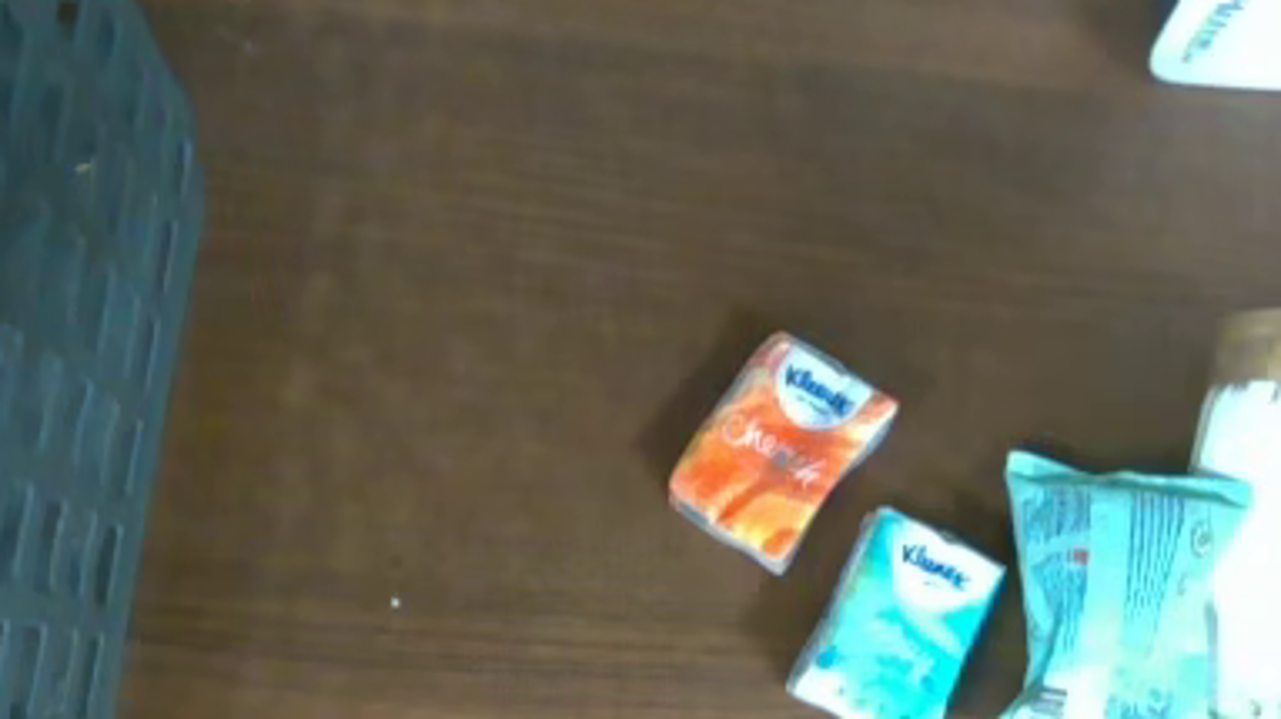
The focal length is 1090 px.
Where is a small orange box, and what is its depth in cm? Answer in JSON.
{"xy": [794, 429], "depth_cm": 39.6}
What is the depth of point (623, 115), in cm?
44.7
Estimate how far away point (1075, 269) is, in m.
0.440
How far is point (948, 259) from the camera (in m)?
0.439
